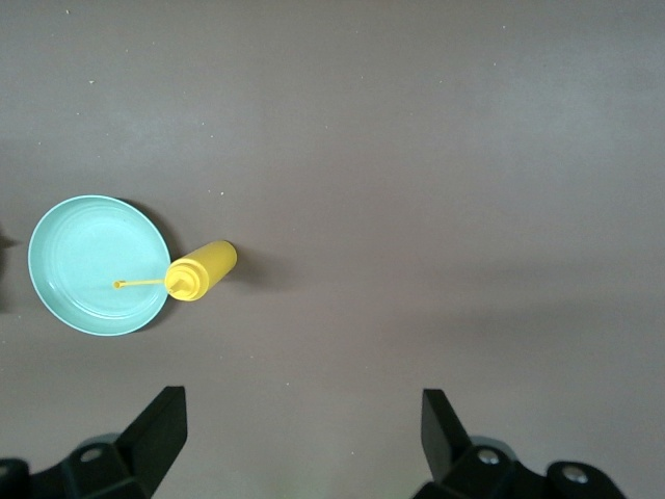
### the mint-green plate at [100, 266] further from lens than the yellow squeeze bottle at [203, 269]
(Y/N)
Y

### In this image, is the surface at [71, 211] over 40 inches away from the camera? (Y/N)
N

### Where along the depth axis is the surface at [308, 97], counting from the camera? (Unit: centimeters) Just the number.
53.1

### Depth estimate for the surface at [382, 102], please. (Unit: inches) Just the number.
20.9

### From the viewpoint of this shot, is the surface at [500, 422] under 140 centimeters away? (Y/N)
Y

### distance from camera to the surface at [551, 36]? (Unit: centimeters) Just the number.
51.4

